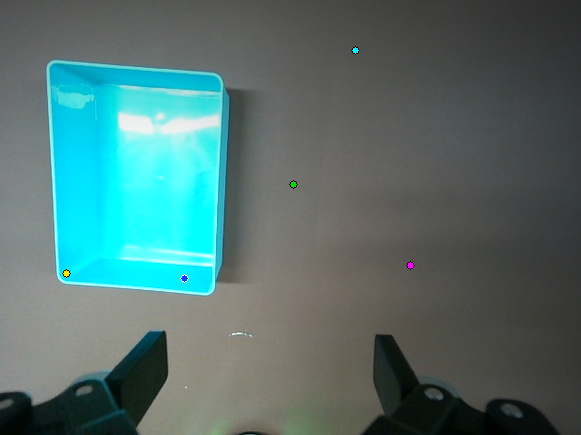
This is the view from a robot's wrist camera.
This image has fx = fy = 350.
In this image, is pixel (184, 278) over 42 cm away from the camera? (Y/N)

Y

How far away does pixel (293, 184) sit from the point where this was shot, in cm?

60.3

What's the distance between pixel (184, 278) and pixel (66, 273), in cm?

17.6

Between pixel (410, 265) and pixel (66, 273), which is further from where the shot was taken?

pixel (410, 265)

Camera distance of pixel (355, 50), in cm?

56.5

